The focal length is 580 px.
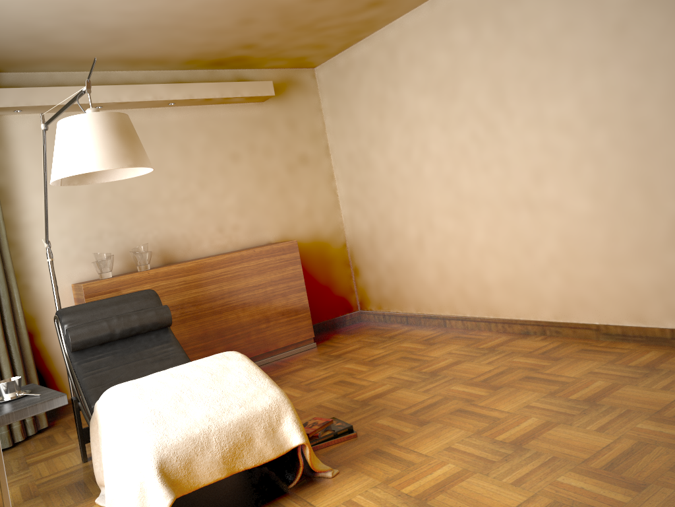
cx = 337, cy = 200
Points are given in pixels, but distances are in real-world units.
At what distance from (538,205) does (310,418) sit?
1950mm

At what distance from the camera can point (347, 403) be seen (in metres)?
3.24

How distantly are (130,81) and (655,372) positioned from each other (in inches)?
161

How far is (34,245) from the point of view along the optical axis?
4142 millimetres

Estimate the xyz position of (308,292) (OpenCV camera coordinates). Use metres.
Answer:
(-0.26, 0.84, 5.32)

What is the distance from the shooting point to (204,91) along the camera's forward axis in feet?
15.6

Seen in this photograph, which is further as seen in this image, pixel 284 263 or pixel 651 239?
pixel 284 263

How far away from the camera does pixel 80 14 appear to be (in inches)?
135

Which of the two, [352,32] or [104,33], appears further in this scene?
[352,32]

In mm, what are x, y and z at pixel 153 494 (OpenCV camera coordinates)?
(-623, 992, 1969)

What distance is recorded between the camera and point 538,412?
2.63 m

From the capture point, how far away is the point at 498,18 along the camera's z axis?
383 centimetres

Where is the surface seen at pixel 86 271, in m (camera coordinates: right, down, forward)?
(-1.86, 0.52, 4.31)

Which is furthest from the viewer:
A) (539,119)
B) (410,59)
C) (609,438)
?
(410,59)

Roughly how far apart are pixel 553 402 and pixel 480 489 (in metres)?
0.83

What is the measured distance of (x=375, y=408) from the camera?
3078 mm

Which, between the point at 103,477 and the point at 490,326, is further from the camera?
the point at 490,326

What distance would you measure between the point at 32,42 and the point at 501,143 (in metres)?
3.13

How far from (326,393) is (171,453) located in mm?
1563

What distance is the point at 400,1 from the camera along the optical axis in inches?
166

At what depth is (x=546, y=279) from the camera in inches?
150

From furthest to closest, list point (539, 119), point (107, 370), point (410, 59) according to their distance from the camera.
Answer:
point (410, 59)
point (539, 119)
point (107, 370)

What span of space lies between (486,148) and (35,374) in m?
3.39
